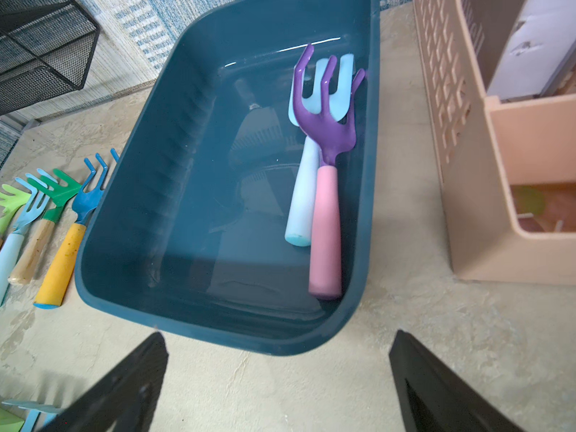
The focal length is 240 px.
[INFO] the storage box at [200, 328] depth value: 14.7 centimeters
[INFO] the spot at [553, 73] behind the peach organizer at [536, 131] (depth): 5.6 centimeters
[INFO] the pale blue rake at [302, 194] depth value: 22.2 centimeters
